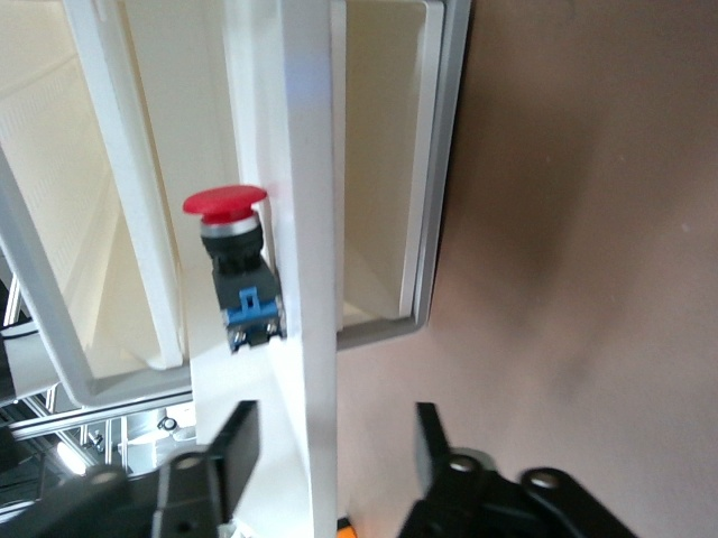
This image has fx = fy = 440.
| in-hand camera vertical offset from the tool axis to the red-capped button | up: 90 millimeters |
